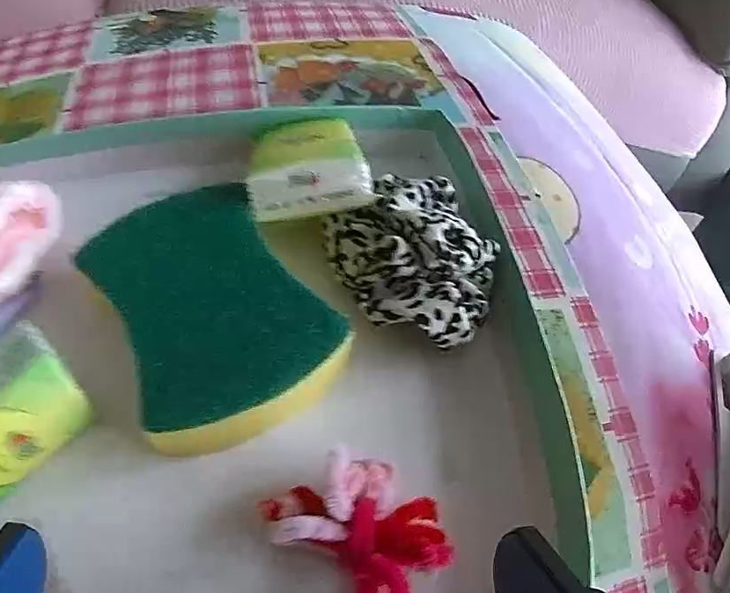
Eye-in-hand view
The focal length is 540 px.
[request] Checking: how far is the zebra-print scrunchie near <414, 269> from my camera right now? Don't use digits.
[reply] Twenty centimetres.
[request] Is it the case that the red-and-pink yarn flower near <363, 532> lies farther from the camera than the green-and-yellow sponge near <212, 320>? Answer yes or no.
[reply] No.
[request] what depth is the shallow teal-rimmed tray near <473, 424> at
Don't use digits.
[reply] Nineteen centimetres.
